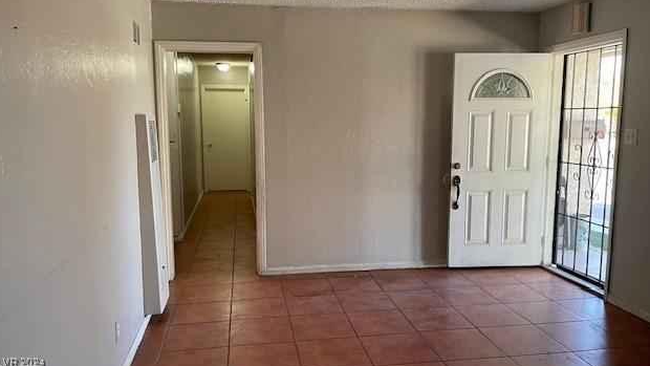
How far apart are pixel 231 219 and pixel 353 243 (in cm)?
292

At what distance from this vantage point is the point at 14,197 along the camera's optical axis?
1449 mm

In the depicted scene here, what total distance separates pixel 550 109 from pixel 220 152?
22.2ft

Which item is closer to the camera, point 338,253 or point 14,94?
point 14,94

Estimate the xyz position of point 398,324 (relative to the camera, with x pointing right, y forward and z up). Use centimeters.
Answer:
(50, 343, -97)

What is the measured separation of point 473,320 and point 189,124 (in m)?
5.37

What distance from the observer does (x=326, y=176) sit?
451 cm

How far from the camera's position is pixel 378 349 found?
3047mm

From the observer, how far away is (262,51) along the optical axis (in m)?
4.27

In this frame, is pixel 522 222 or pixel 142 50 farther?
pixel 522 222

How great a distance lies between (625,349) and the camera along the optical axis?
303cm

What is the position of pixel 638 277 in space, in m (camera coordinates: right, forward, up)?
(2.20, 3.50, -0.66)

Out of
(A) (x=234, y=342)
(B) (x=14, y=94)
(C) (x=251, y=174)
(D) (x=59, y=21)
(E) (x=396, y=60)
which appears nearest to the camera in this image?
(B) (x=14, y=94)

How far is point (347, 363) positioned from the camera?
2883mm

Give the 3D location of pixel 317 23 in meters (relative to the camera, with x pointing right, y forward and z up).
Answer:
(-0.07, 4.31, 1.37)

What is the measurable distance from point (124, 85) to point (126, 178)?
557 millimetres

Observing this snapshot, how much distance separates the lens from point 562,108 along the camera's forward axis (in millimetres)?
4542

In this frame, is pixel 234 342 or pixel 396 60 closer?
pixel 234 342

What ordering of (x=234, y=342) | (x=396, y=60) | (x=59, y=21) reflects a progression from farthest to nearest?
(x=396, y=60) → (x=234, y=342) → (x=59, y=21)

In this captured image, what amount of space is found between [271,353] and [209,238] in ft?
10.3

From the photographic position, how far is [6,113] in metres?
1.42

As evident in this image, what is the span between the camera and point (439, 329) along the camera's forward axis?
131 inches

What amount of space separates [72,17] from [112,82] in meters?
0.65
